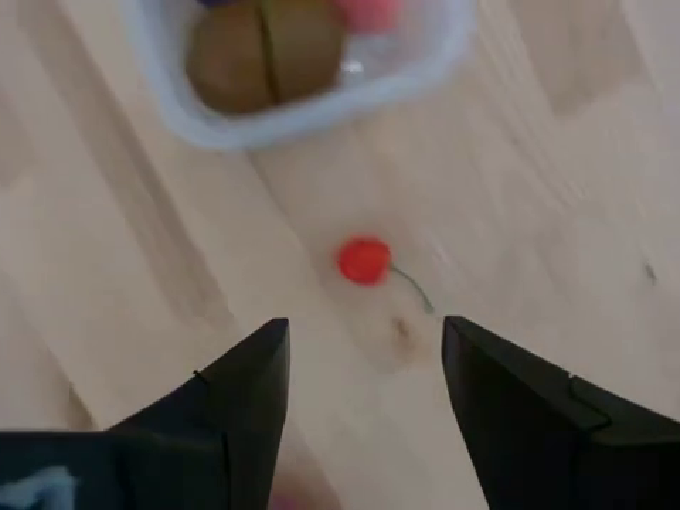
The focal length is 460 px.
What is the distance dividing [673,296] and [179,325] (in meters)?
0.254

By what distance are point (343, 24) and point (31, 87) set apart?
5.95 inches

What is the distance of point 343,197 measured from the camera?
0.227 metres

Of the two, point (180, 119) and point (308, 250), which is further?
point (308, 250)

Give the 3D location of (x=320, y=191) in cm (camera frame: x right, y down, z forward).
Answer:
(-1.0, -3.1, 22.6)

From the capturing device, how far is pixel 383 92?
176 mm

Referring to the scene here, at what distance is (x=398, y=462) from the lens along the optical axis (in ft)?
0.803

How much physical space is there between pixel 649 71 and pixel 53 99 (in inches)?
11.37

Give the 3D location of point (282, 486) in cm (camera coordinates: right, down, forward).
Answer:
(-3.1, 12.4, 24.3)

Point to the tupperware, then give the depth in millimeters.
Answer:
(291, 111), 170 millimeters

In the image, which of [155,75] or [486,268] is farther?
[486,268]

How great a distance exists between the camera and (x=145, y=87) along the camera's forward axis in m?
0.216

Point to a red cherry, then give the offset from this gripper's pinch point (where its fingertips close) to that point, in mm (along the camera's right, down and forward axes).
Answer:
(363, 261), offset (5, -16, 111)

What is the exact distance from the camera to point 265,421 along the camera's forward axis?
0.259 feet

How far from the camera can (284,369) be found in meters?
0.092

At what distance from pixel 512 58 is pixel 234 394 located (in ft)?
0.714

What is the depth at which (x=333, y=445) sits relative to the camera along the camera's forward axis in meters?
0.242

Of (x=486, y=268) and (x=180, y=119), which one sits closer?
(x=180, y=119)

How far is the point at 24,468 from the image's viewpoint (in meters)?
0.034
